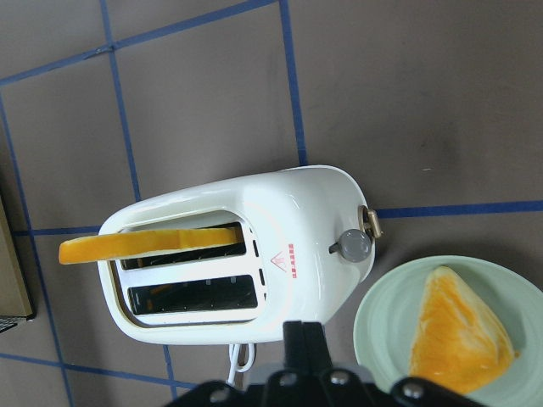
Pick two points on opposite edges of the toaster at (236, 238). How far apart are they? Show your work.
Real size ≈ 12.7 cm
Edges: (227, 180), (254, 342)
Size in pixels = √((254 - 227)² + (342 - 180)²) = 164 px
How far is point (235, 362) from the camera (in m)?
0.52
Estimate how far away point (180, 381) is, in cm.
58.1
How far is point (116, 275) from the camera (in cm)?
35.8
